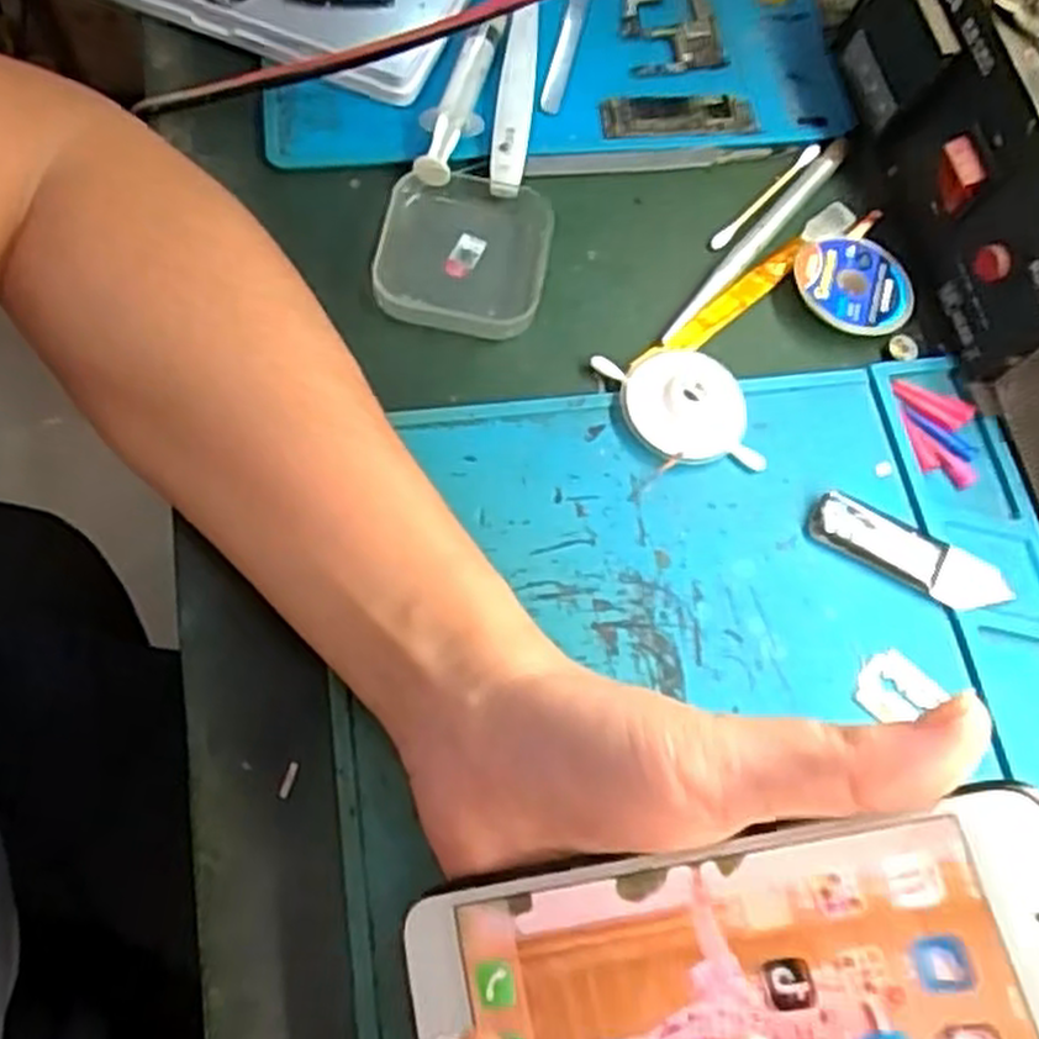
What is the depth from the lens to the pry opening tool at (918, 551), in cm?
31.8
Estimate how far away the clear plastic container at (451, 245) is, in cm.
35.6
